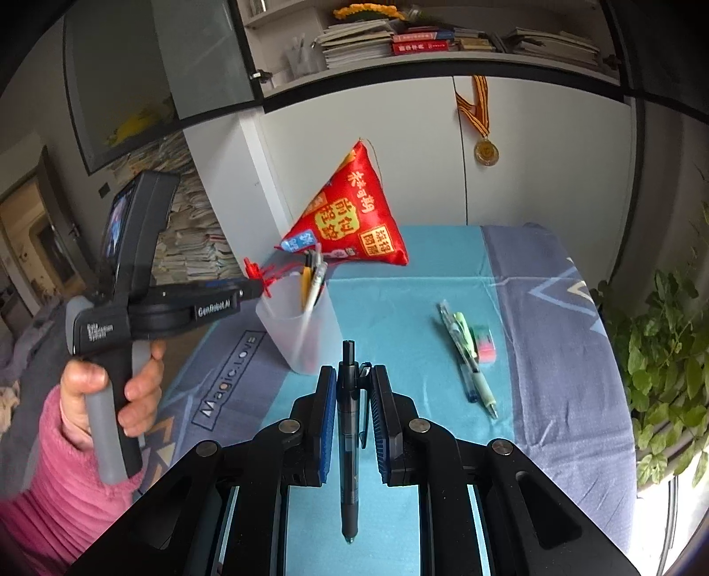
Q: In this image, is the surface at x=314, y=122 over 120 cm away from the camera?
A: No
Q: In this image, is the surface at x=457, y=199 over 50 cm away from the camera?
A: Yes
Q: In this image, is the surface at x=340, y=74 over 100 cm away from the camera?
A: No
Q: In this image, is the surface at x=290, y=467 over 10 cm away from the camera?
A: No
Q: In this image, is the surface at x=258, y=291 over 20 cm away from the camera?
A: Yes
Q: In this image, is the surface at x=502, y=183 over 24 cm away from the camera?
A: Yes
